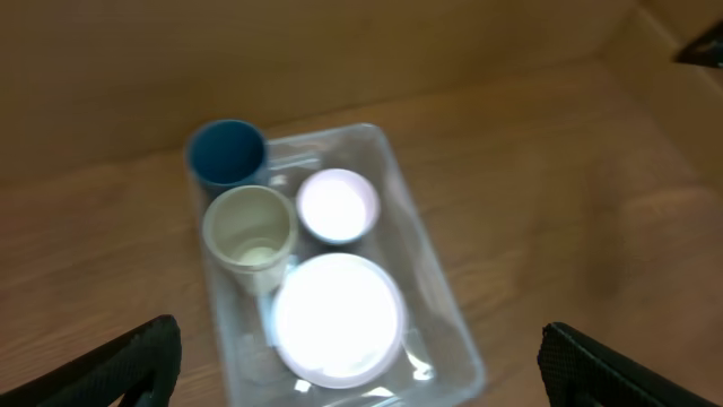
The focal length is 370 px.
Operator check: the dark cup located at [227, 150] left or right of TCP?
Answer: Pretty sure it's left.
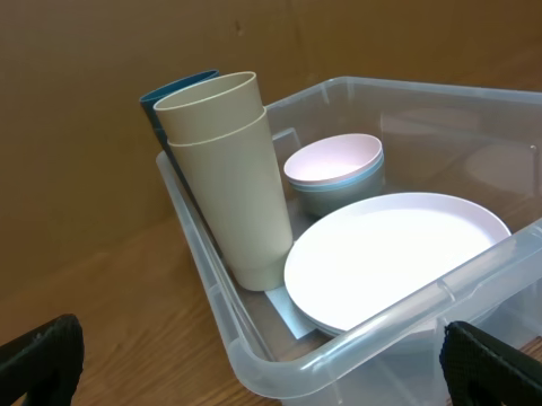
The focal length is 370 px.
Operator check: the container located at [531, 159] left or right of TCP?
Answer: Pretty sure it's right.
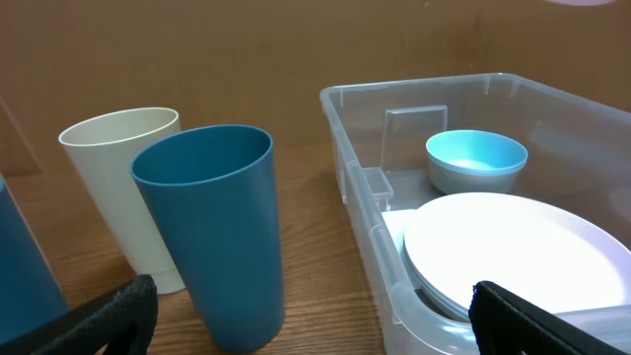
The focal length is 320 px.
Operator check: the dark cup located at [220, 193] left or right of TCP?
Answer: Pretty sure it's left.
